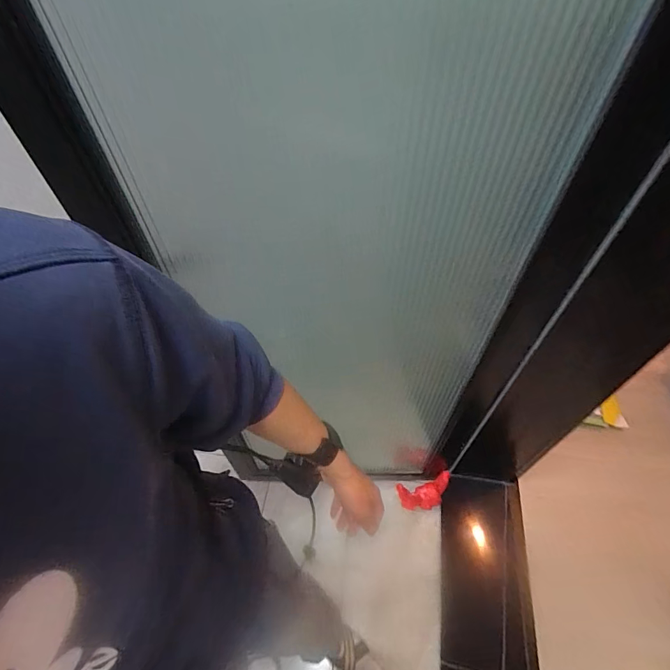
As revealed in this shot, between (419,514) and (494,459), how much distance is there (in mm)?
327

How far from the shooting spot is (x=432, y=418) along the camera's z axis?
1.062 m

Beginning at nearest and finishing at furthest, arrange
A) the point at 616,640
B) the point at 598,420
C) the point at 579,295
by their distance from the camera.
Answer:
the point at 579,295
the point at 616,640
the point at 598,420

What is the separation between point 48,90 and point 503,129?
0.490 metres

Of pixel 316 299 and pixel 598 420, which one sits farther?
pixel 598 420

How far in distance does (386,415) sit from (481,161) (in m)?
0.761

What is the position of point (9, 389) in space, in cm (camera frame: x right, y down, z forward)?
(-14.6, 2.5, 17.9)

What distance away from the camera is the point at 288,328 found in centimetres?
86.8

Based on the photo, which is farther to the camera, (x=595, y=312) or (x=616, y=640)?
(x=616, y=640)

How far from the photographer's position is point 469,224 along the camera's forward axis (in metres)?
0.572

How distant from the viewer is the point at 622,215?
55.6cm

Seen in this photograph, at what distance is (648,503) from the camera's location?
4.544 ft

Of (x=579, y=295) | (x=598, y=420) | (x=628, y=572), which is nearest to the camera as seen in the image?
(x=579, y=295)

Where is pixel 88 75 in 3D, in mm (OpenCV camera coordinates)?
(-245, -258, 396)

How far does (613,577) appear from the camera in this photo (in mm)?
1280

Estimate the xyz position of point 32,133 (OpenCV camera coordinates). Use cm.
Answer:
(-32.2, -21.5, 42.4)

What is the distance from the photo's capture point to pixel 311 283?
728mm

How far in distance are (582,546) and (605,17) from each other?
1.508m

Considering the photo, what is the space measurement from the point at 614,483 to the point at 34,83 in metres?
1.828

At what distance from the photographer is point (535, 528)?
4.461ft

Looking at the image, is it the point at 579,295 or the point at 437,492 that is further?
the point at 437,492

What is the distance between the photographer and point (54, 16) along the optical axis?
1.155ft

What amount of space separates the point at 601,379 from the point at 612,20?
70.3 cm
